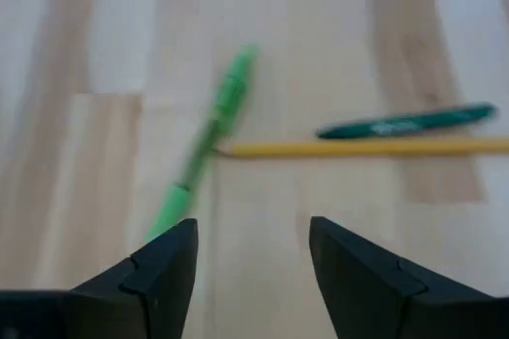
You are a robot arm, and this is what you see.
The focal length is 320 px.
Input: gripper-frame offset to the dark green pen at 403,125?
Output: right: 8.1 cm; up: 2.6 cm; forward: 6.6 cm
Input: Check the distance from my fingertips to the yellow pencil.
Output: 10.5 cm
